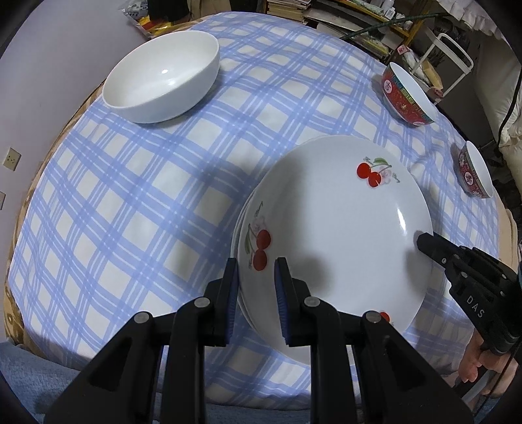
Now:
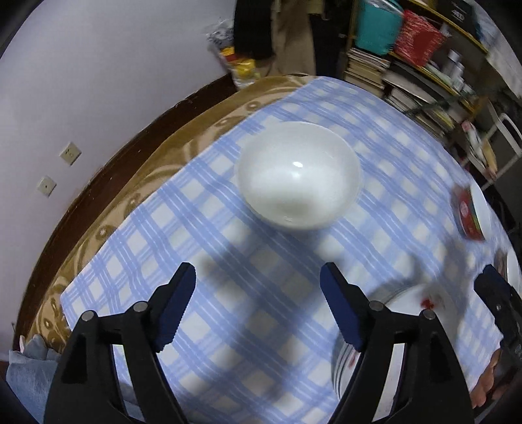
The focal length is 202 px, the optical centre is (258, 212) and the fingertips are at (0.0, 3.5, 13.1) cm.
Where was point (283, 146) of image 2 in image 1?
[153, 61]
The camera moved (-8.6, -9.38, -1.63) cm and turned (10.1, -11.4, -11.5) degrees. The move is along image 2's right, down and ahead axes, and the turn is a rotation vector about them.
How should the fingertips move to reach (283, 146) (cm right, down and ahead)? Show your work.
Match in image 1: (153, 61)
Lens distortion: too large to triangulate
Depth by eye ~ 23.9 cm
Right of the camera ~ 3.1 cm
Down from the camera ~ -8.2 cm
From the fingertips = (right, down, depth) - fingertips = (3.1, -8.2, 23.9) - (0.0, 3.5, 13.1) = (3.1, -11.7, 10.8) cm
Between the fingers? no
